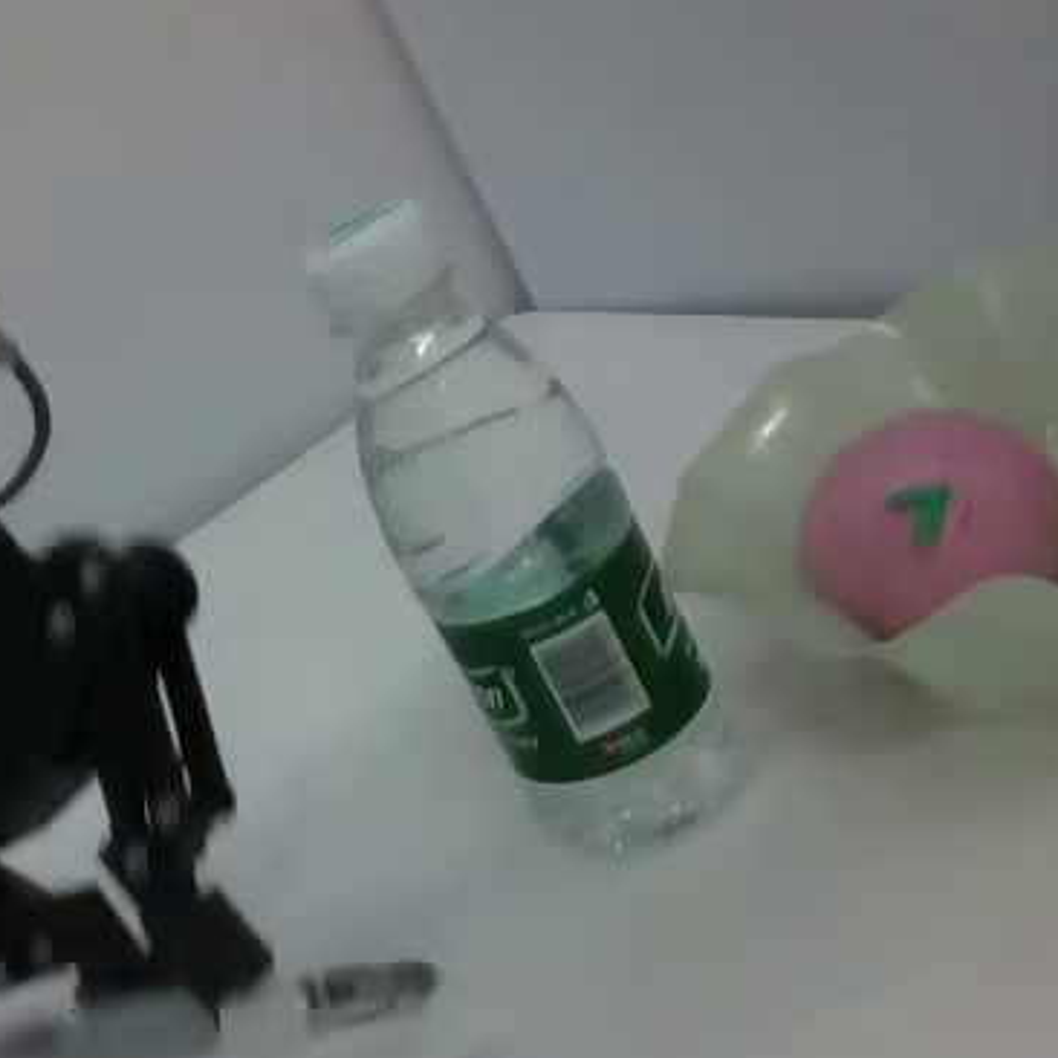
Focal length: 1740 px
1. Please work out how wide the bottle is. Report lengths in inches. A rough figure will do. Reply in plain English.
The breadth of the bottle is about 2 in.
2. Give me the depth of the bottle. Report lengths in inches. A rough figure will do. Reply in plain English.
From the viewpoint of this photo, the bottle is 17 in away.
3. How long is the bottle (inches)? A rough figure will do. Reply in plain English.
The true length of the bottle, not its pixel size, is 7 in.
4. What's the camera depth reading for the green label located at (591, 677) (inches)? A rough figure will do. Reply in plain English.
The distance between the camera and the green label located at (591, 677) comes out to 17 in.
